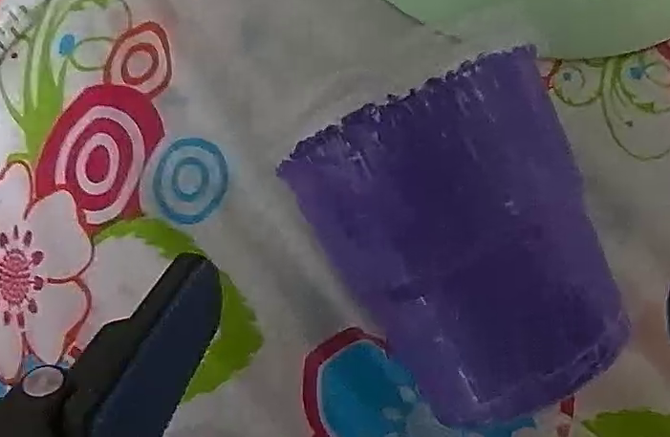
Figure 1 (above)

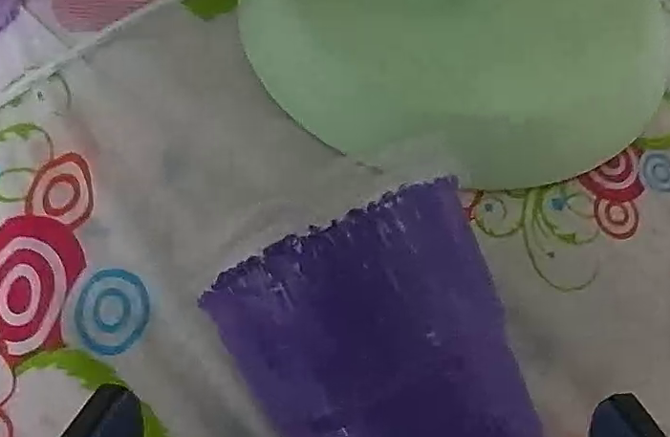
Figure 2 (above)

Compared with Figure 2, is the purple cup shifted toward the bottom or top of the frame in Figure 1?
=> top
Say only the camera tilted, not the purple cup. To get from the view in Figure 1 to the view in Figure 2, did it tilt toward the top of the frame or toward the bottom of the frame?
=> toward the top of the frame
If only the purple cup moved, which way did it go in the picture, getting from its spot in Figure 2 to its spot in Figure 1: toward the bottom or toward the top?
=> toward the top
